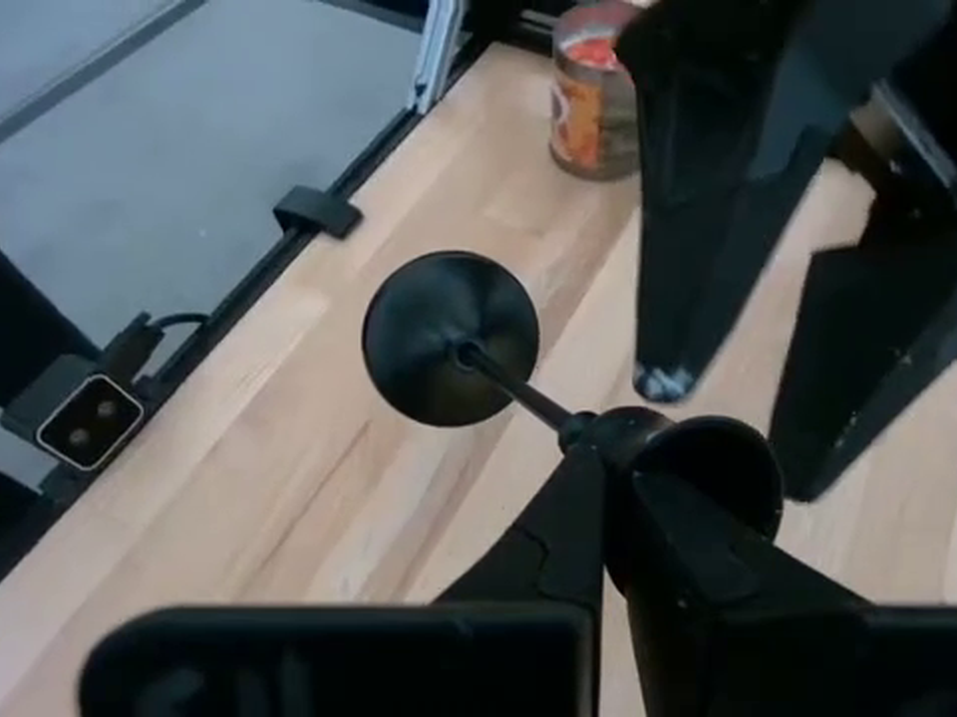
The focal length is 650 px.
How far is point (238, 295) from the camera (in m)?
0.42
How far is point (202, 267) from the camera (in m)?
1.57
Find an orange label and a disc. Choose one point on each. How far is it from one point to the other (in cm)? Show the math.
Orange label: pixel (579, 98), depth: about 41.8 cm
Disc: pixel (449, 301), depth: about 17.4 cm
Offset in the image plane: about 16.4 cm
Depth offset = 41.8 - 17.4 = 24.4 cm
Total distance = sqrt(offset in the image plane^2 + depth offset^2) = sqrt(16.4^2 + 24.4^2) = 29.4 cm
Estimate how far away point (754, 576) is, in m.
0.06
